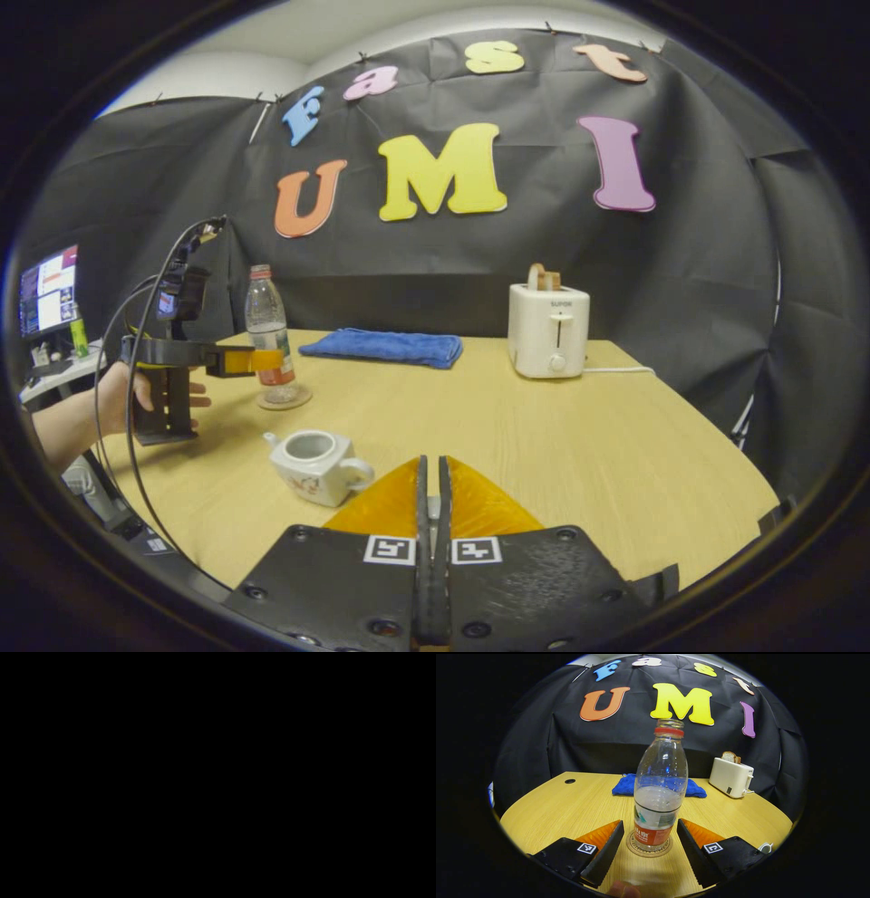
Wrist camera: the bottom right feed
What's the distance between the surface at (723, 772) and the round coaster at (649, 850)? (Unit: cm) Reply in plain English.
Going straight from the surface at (723, 772) to the round coaster at (649, 850) covers 41.0 centimeters.
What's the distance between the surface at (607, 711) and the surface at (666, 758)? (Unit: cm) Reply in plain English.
Going straight from the surface at (607, 711) to the surface at (666, 758) covers 52.7 centimeters.
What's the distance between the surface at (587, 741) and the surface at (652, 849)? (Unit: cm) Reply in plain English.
Going straight from the surface at (587, 741) to the surface at (652, 849) covers 56.0 centimeters.
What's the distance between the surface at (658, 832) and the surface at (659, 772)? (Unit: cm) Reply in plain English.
Going straight from the surface at (658, 832) to the surface at (659, 772) covers 8.3 centimeters.
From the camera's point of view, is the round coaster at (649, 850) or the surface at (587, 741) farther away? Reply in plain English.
As for the surface at (587, 741) and the round coaster at (649, 850), the farther away is the surface at (587, 741).
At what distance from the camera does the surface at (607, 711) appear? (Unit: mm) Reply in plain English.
From the viewpoint of this photo, the surface at (607, 711) is 406 millimeters away.
